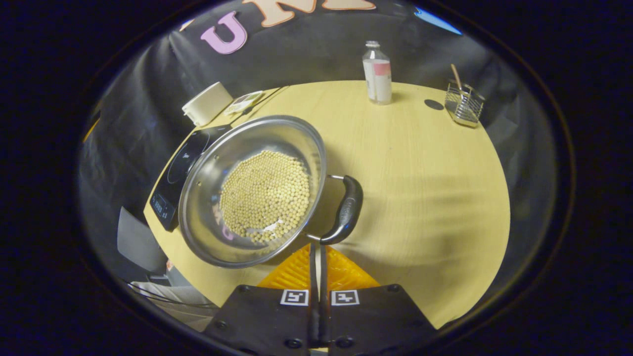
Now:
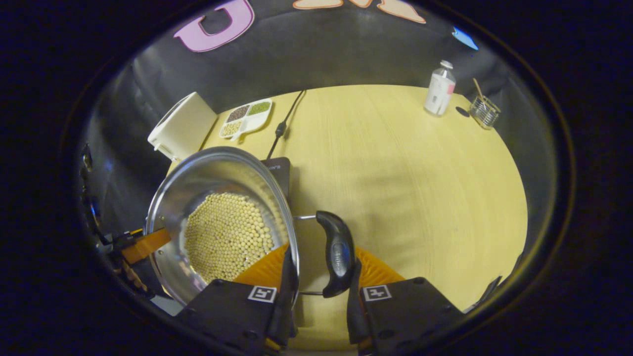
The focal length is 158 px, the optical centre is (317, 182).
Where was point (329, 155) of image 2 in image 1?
hidden
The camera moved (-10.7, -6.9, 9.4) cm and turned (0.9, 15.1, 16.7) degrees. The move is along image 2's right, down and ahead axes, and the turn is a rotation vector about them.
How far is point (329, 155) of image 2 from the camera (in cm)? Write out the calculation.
Same point in image 1: hidden, so can't triangulate
Depth ~ 28.0 cm
